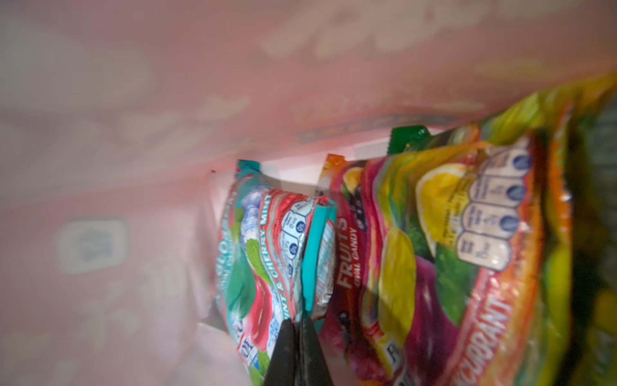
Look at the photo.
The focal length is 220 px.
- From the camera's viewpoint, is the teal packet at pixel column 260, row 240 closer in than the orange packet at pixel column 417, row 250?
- no
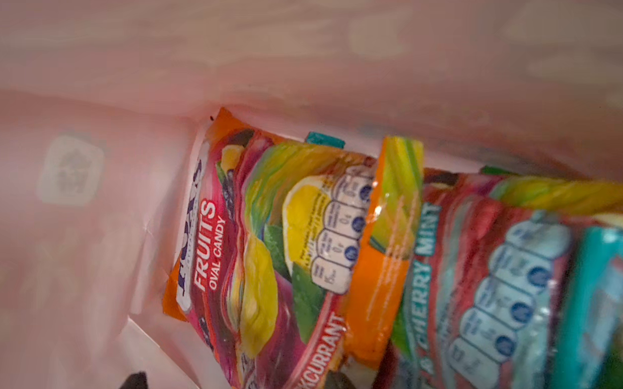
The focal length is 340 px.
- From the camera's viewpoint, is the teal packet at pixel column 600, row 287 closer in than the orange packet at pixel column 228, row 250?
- yes
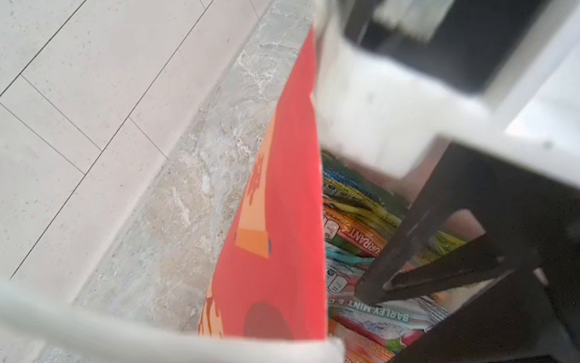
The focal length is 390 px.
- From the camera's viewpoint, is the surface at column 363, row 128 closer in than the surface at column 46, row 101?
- yes
